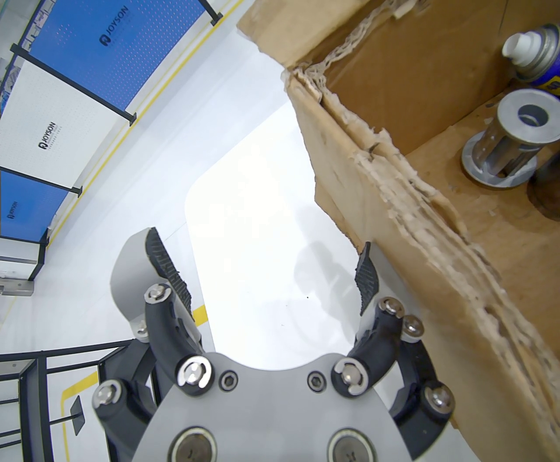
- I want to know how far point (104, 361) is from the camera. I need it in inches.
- I'd say 41 inches.
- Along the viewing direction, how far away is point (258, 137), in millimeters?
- It's roughly 335 millimeters from the lens.
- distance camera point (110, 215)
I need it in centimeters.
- Roughly 211 centimeters from the viewpoint.
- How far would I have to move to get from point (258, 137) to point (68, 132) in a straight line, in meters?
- About 3.11 meters.
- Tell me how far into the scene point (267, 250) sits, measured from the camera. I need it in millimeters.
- It's roughly 282 millimeters from the lens.
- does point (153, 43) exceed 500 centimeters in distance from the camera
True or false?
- False.
